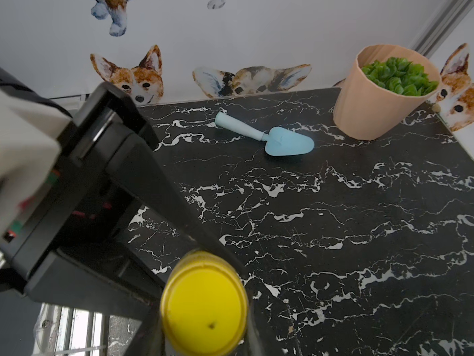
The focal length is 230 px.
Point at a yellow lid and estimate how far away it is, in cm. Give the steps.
Pixel: (203, 309)
Endpoints: (161, 301), (247, 312)
Apparent span = √((247 - 161)² + (312 - 301)²) = 87 px
Physical span ≈ 3.2 cm
Distance from the camera = focal length × physical span / apparent span = 230 × 3.2 / 87 = 8.5 cm
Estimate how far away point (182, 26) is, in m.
0.440
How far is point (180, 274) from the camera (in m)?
0.085
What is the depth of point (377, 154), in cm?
45.2
